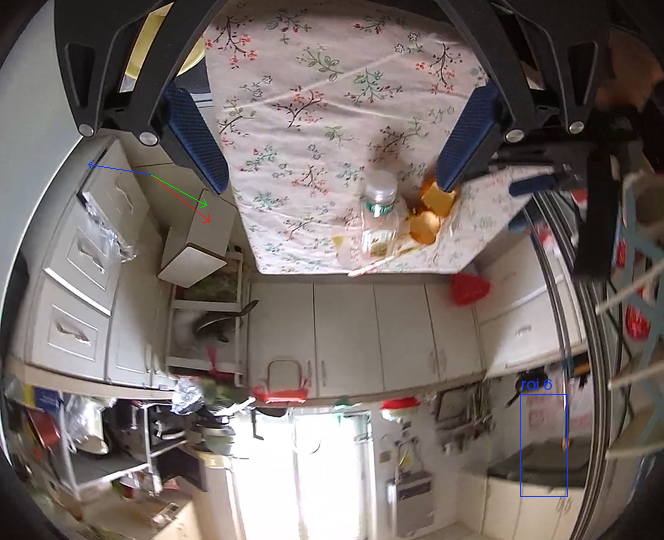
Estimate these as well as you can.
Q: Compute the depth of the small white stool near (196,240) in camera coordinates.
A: 78.5 centimetres
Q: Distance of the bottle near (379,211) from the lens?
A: 33.1 centimetres
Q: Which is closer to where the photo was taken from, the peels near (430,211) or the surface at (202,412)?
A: the peels near (430,211)
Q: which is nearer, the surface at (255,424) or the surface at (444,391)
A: the surface at (255,424)
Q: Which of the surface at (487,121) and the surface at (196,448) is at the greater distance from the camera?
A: the surface at (196,448)
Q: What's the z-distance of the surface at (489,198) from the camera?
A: 37.1 centimetres
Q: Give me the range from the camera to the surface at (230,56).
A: 16.2 centimetres
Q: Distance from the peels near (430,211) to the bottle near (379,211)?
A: 10.0 centimetres
